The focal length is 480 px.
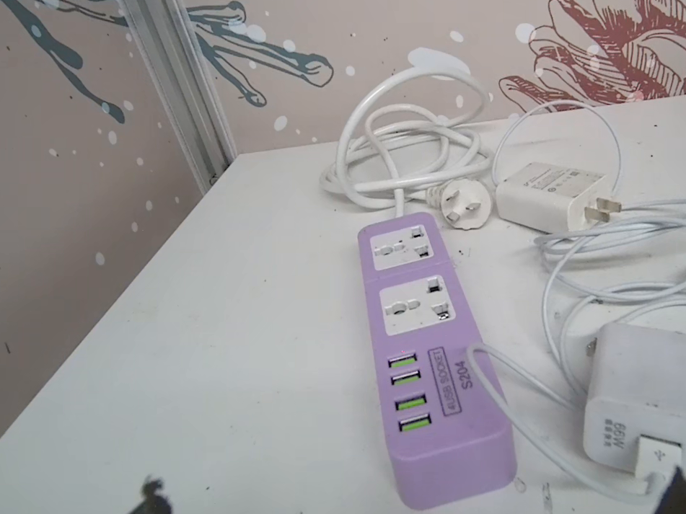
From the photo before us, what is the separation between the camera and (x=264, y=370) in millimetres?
277

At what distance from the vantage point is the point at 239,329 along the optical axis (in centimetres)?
31.2

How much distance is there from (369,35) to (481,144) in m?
0.17

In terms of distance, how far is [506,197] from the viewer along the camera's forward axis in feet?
1.01

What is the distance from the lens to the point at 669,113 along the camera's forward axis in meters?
0.38

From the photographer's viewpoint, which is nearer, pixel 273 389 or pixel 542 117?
pixel 273 389

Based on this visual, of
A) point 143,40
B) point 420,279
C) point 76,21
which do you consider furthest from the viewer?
point 143,40

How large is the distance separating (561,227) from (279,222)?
0.22 meters

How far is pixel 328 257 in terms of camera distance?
347 mm

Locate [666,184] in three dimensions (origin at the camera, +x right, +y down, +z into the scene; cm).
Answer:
(22.6, -4.7, 30.9)

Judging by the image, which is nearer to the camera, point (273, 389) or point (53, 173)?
point (273, 389)

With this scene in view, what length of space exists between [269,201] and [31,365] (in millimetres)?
207

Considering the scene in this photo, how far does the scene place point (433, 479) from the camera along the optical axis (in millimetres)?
182

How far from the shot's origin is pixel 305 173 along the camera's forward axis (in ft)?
1.54

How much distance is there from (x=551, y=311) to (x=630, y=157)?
0.18m

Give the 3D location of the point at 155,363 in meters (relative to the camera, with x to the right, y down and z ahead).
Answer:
(-0.108, 0.058, 0.308)

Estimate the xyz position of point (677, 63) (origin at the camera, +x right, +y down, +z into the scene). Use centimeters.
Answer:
(33.1, -17.9, 43.2)

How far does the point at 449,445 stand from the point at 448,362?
0.121ft

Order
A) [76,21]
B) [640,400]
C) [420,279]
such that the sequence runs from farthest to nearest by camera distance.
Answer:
[76,21], [420,279], [640,400]

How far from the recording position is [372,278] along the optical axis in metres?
0.26

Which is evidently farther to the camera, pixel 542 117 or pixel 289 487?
pixel 542 117

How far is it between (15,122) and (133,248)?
0.14 meters

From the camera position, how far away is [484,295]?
274mm
